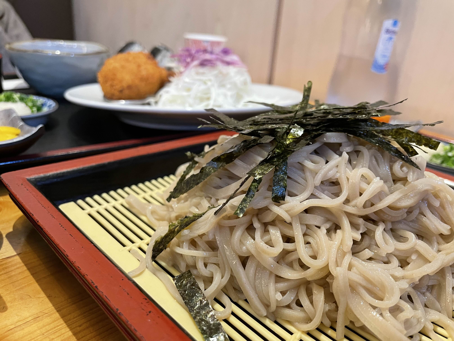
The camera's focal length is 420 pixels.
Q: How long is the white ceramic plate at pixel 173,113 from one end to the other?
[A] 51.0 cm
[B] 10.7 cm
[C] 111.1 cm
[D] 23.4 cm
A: [D] 23.4 cm
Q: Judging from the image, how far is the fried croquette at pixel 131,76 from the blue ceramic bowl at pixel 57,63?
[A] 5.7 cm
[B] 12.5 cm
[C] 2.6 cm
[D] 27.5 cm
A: [B] 12.5 cm
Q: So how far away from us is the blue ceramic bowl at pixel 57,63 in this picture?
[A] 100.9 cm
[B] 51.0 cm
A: [B] 51.0 cm
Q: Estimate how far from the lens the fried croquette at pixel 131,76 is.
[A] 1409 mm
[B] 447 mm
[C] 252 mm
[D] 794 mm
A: [B] 447 mm
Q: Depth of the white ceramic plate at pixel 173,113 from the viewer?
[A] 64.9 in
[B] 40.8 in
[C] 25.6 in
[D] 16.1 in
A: [D] 16.1 in
